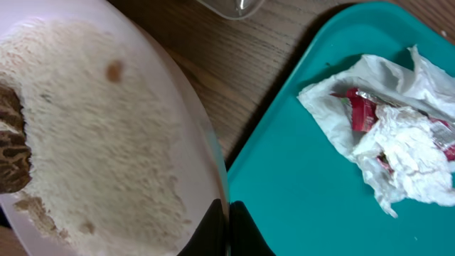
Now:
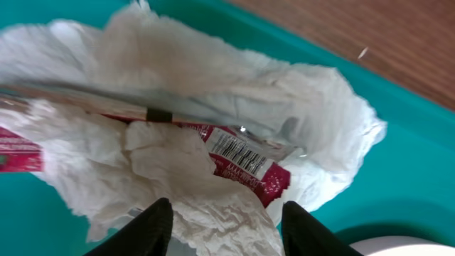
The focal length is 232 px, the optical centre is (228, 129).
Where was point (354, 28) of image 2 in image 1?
out of view
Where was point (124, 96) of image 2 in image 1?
[402, 100]
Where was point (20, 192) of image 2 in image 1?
[303, 136]
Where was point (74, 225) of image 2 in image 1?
[320, 158]
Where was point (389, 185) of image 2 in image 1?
out of view
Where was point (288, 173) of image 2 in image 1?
out of view
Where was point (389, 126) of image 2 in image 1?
out of view
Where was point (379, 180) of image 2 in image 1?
out of view
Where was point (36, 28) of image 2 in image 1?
[369, 59]
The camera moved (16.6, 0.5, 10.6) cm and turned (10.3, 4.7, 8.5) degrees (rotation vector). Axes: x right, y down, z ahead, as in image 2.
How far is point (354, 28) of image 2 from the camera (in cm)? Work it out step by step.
Match in image 1: out of view, so can't triangulate
Estimated depth ≈ 13.0 cm
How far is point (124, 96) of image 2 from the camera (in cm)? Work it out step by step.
Match in image 1: (402, 100)
Lens distortion: small
Corrected for the turn = (402, 100) rotated by (-10.3, -4.7, -8.5) degrees = (369, 120)
Shift in x = 369 - 124 = 245 px
Pixels from centre = 369 - 228 = 141 px
Depth = (focal length · move right - pixels from centre · move ahead) / shift = (232 · 16.6 - 141 · 10.6) / 245 = (3851.2 - 1494.6) / 245 = 2356.6 / 245 = 9.6 cm
